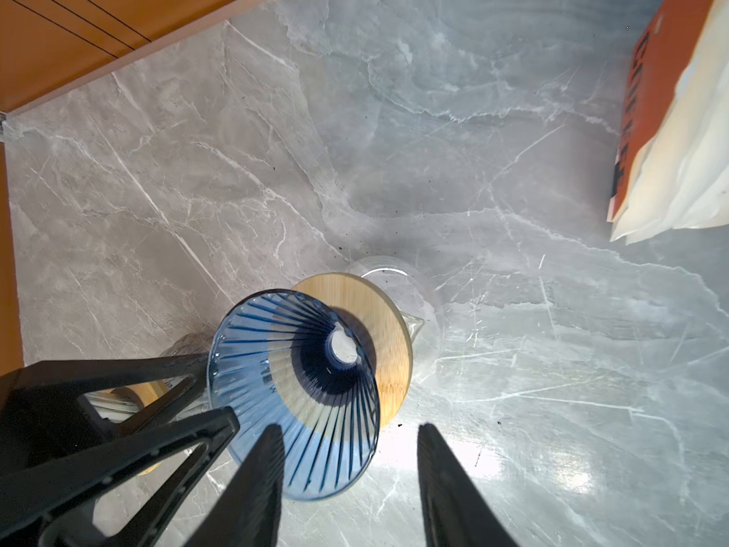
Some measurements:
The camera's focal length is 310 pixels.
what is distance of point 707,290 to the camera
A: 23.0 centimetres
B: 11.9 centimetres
A

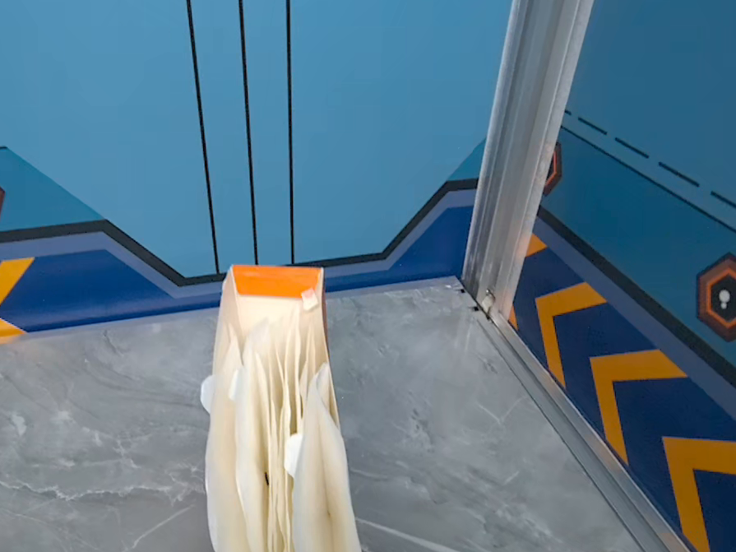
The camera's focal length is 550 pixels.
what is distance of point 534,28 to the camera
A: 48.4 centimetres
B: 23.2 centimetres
A

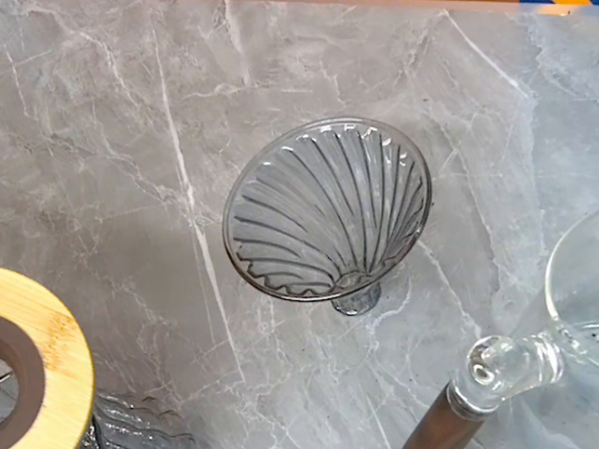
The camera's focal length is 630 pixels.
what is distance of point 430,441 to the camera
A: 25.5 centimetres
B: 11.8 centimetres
A

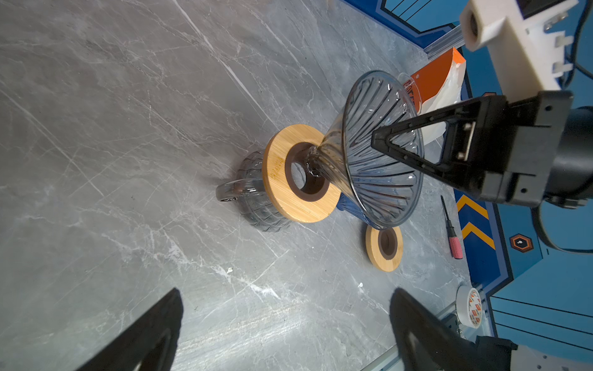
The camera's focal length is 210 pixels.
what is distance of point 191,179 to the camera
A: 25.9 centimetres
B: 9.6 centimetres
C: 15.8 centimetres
A

